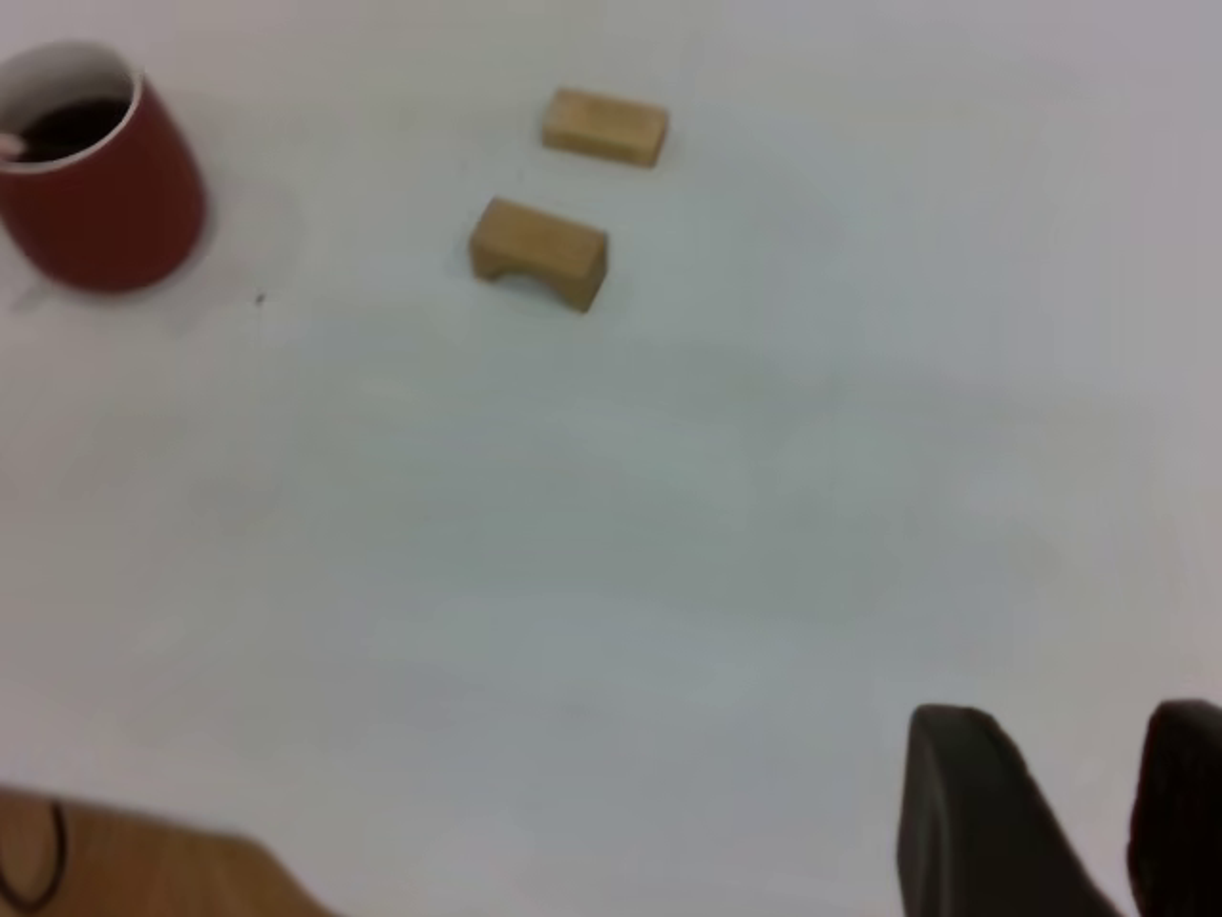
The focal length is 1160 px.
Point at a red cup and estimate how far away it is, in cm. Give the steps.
Position in the image: (107, 218)
Opposite edges: (103, 48), (103, 291)
Span in the image = 291 - 48 = 243 px
True span: about 10.8 cm
Depth = focal length * true span / span in the image = 1160 * 10.8 / 243 = 51.6 cm
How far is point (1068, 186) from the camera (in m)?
0.599
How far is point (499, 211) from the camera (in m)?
0.554
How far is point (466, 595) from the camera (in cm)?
49.1
